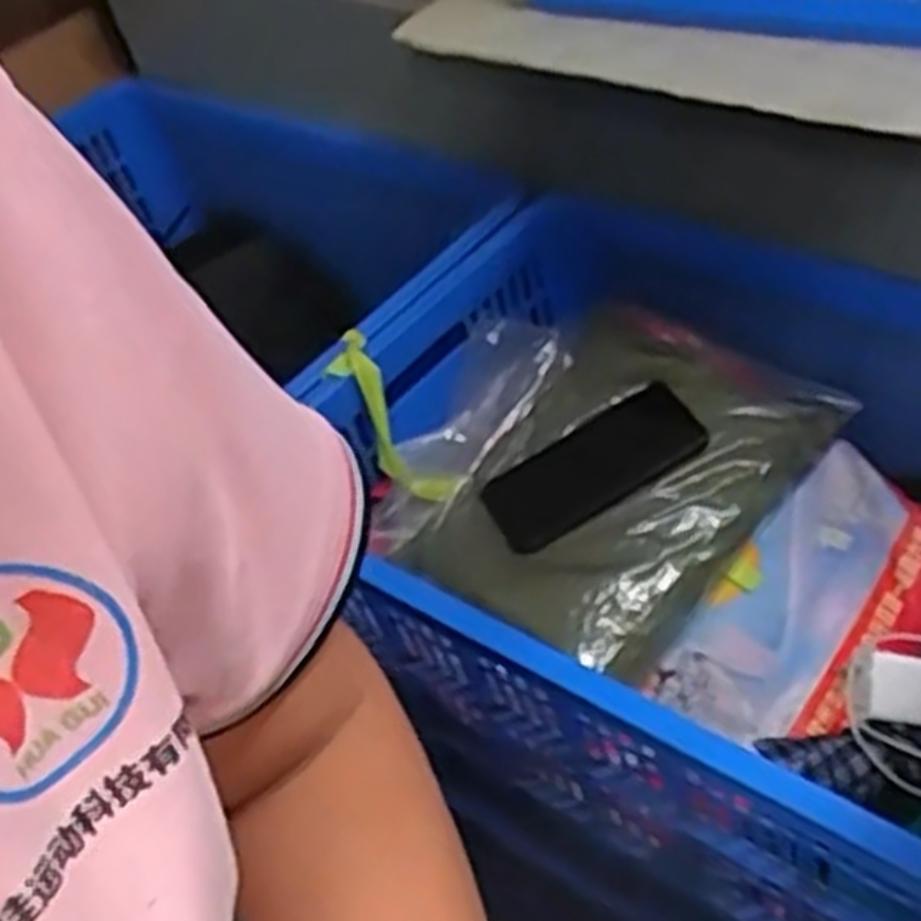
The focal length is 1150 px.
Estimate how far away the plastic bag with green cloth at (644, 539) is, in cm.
91.1
